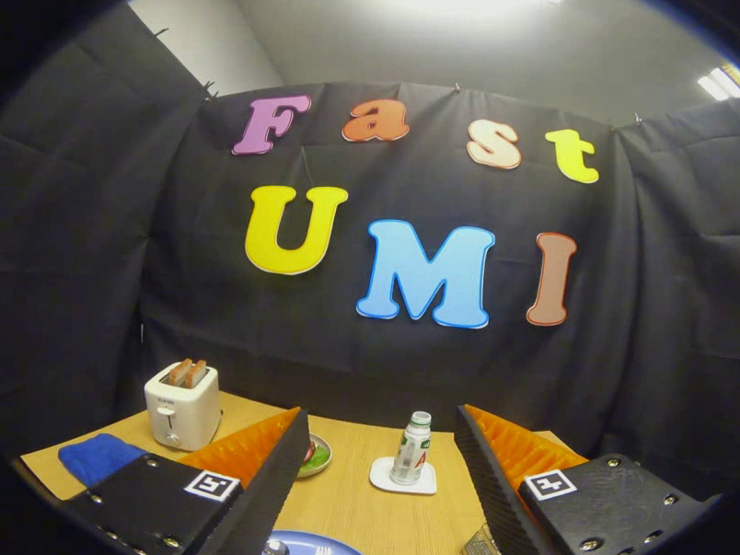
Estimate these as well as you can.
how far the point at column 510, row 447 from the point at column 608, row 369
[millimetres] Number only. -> 714
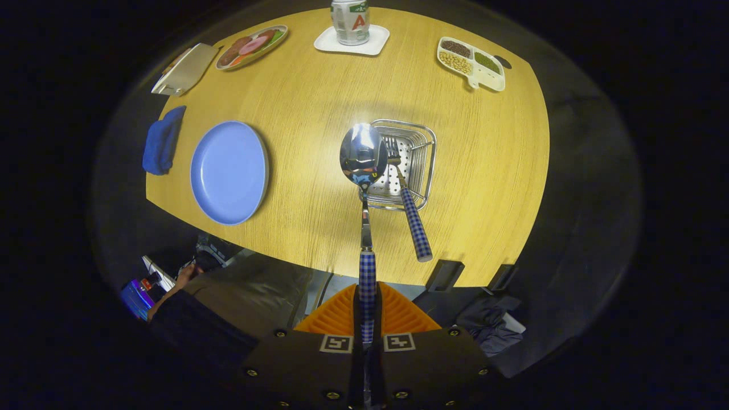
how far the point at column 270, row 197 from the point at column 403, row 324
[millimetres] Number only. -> 298
